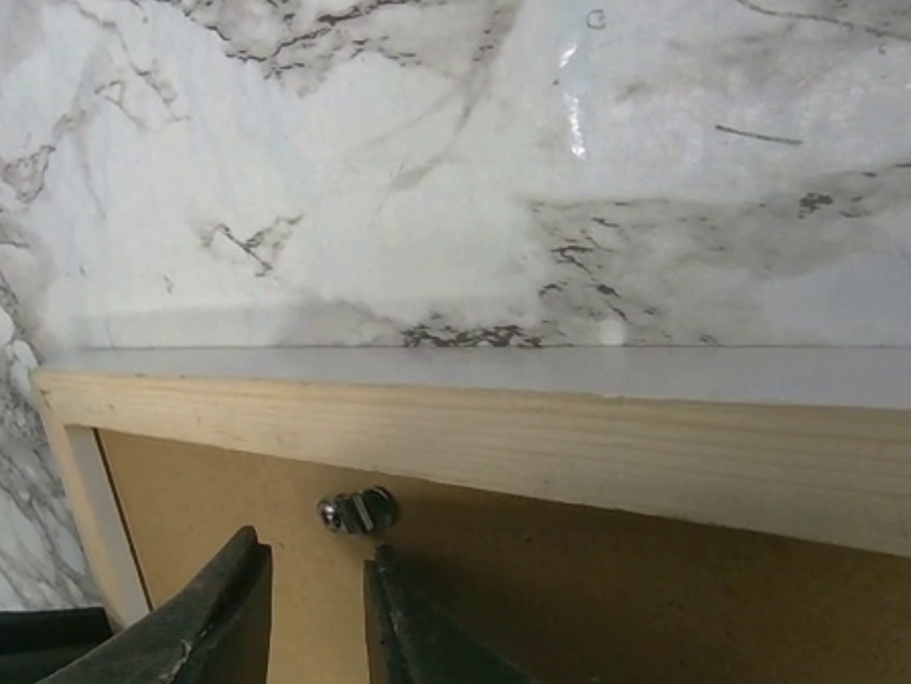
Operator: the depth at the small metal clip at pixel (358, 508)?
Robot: 0.15 m
